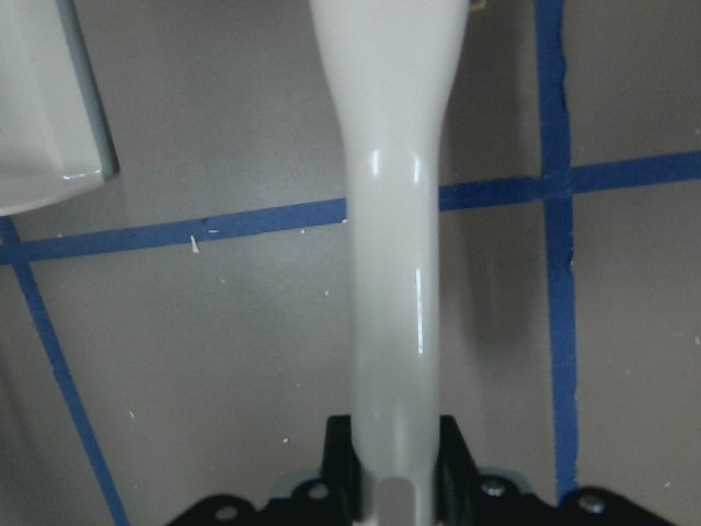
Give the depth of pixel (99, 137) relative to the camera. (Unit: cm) 20.3
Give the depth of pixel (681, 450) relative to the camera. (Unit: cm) 21.1
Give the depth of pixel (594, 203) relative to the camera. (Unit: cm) 18.4
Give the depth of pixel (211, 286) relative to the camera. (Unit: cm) 22.4
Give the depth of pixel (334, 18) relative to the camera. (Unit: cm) 11.6
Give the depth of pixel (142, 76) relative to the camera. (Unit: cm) 19.7
